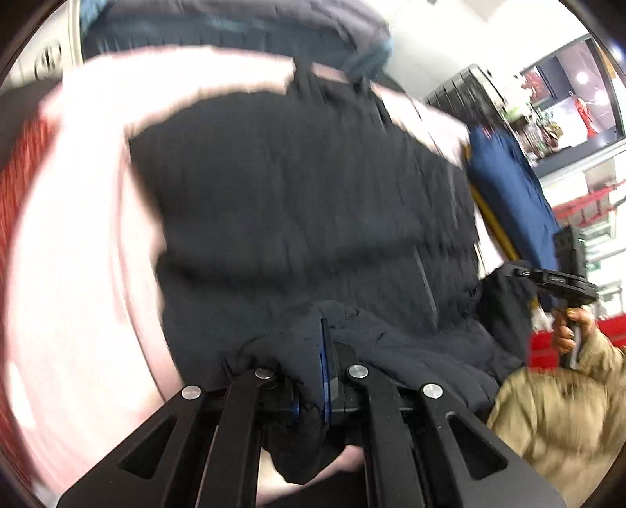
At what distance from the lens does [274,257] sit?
0.595ft

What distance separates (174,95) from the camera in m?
0.25

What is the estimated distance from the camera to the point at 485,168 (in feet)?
1.47

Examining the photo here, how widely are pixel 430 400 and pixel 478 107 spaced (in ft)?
4.27

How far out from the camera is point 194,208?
0.18 m

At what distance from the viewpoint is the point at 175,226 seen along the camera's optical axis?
0.18m

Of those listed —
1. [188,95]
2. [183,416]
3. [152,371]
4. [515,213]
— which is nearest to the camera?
[183,416]

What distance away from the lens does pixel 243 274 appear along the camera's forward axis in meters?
0.18

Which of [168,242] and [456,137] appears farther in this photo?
[456,137]

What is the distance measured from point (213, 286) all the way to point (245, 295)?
2.7 centimetres

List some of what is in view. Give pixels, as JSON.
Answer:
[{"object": "pink sheet", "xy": [78, 242]}, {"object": "jacket", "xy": [305, 203]}]

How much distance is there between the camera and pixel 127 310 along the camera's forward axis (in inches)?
6.78

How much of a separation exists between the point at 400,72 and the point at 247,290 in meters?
1.71

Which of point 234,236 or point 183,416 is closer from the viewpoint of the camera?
point 183,416

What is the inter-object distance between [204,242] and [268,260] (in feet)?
0.17

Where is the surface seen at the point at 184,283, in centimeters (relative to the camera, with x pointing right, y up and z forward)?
(-10.5, -1.7, 17.6)

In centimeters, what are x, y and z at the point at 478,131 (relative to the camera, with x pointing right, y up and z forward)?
(46.1, 36.8, 47.5)

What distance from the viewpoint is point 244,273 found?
179 mm
